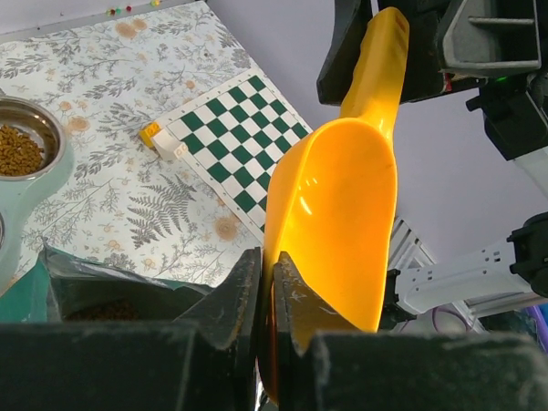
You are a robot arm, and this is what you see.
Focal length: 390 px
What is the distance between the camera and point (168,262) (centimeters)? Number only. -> 62.4
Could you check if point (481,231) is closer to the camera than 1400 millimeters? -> yes
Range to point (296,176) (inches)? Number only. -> 6.0
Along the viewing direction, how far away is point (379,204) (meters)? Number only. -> 0.178
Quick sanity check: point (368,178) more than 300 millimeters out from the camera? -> no
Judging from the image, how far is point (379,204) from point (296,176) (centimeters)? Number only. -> 4.8
